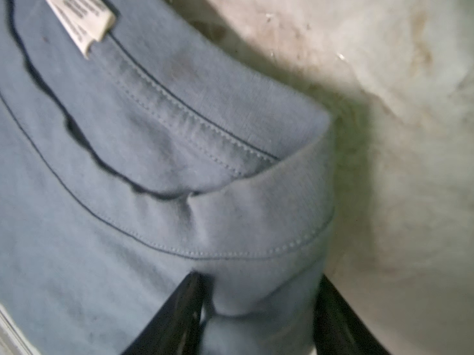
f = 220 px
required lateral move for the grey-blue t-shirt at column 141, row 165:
left
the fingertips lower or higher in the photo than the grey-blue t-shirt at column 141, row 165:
lower
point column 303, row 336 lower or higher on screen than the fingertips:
lower
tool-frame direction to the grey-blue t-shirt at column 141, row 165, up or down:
up
